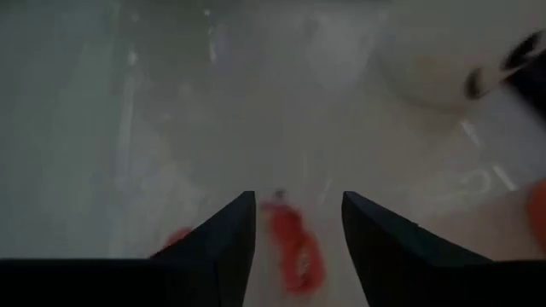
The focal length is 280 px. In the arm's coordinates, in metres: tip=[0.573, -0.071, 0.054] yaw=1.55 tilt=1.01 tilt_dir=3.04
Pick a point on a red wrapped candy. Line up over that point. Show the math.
Red wrapped candy: at (290, 243)
Where the gripper would land: (281, 247)
Offset right in the image: about 0.005 m
Offset up in the image: about 0.002 m
Image right, in the arm's axes = (cos(yaw), sin(yaw)) = (cos(1.55), sin(1.55)) = (0.021, 1.000)
Image up, in the arm's axes = (-sin(yaw), cos(yaw)) = (-1.000, 0.021)
Move = offset right * image right + offset up * image up = 0.005 * (0.021, 1.000) + 0.002 * (-1.000, 0.021) = (-0.002, 0.005) m
Target = tip + move = (0.573, -0.071) + (-0.002, 0.005) = (0.571, -0.066) m
Length of the move = sqrt((-0.002)^2 + 0.005^2) = 0.005 m
Already lined up (within 0.02 m)? 0.005 < 0.02, so yes
